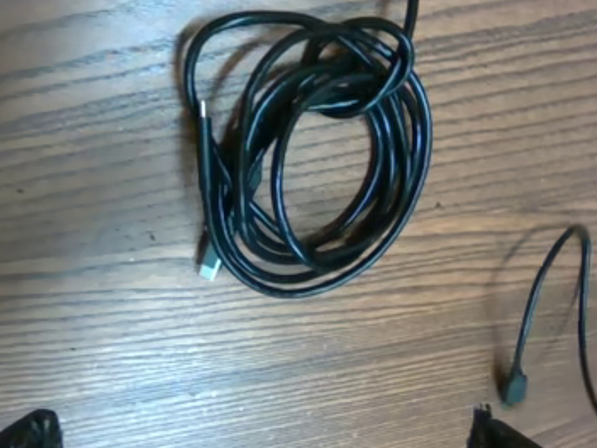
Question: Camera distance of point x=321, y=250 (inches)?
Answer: roughly 11.0in

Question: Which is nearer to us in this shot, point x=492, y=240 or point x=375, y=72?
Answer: point x=375, y=72

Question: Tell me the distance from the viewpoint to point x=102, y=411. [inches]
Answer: roughly 10.4in

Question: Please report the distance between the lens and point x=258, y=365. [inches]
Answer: roughly 11.4in

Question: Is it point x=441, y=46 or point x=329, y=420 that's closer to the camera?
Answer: point x=441, y=46

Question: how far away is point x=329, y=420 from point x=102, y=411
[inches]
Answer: roughly 5.1in

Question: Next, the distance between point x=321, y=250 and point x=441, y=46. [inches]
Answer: roughly 4.5in

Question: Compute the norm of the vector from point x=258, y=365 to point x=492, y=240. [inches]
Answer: roughly 5.9in

